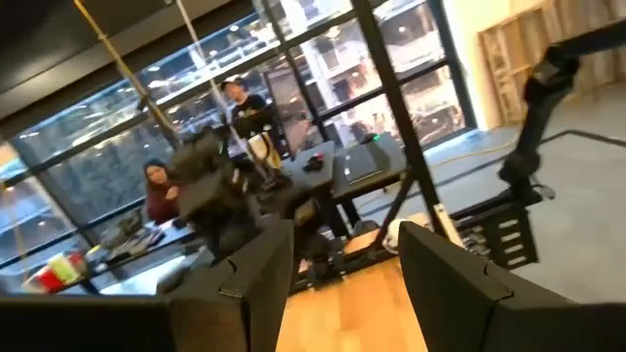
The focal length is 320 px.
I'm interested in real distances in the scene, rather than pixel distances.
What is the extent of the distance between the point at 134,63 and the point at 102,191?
1.565m

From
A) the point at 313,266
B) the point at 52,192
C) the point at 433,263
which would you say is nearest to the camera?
the point at 433,263

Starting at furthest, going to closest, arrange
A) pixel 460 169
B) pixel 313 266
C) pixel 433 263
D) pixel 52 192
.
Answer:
1. pixel 52 192
2. pixel 460 169
3. pixel 313 266
4. pixel 433 263

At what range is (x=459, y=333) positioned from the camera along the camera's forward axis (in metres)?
0.069

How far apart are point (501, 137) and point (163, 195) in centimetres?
337.7

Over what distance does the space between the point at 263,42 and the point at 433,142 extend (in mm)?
2294

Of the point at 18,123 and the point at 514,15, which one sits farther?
the point at 18,123

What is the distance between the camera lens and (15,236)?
3.848 metres

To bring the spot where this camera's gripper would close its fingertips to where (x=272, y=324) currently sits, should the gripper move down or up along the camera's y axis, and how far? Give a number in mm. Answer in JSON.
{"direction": "down", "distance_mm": 17}

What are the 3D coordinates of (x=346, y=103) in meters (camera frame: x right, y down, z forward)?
(0.356, -0.880, 3.663)

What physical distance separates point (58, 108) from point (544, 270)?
4490mm

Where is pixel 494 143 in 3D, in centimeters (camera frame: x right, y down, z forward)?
(184.8, -37.3, 325.8)

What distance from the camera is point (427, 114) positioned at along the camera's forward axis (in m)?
3.756

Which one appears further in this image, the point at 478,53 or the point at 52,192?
the point at 52,192

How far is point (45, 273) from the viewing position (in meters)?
2.281

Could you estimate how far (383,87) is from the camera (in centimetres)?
75.1

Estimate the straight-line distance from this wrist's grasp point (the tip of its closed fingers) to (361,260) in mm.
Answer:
879

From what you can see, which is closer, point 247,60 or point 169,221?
point 169,221

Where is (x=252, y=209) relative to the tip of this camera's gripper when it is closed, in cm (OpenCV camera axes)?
(-7.9, 1.4, 23.7)

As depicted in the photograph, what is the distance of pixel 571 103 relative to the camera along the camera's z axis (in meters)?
3.351

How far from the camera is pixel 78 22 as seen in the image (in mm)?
2956

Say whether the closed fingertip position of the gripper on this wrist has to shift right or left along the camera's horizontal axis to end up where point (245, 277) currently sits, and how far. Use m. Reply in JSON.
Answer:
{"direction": "left", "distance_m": 0.025}

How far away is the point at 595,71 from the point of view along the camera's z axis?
3.259m

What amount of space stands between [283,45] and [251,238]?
3338 millimetres

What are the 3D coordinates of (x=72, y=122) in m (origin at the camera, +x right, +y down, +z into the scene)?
(-2.698, -0.628, 3.475)

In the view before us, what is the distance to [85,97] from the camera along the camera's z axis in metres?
3.386

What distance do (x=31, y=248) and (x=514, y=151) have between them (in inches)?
204.13
